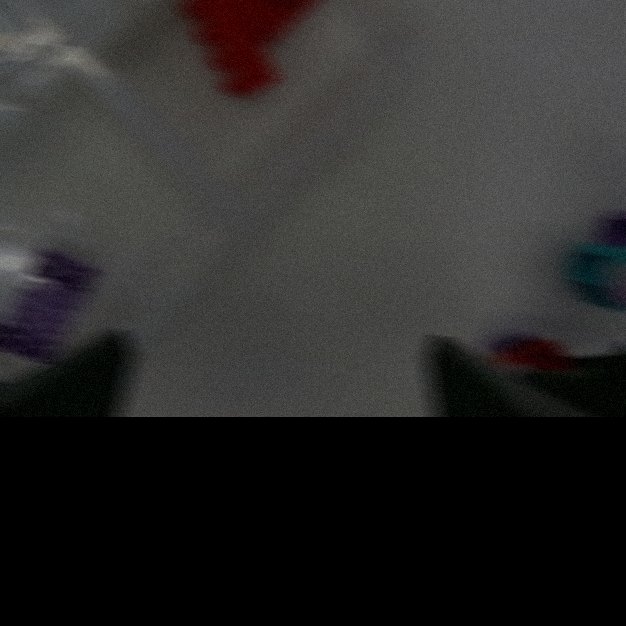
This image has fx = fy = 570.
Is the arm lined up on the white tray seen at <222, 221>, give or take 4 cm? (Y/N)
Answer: N
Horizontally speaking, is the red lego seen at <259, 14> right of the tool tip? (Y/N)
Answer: N
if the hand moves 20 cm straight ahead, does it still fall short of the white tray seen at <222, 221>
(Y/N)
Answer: N
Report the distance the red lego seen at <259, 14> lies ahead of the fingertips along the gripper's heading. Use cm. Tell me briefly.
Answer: Looks like 23.8 cm.
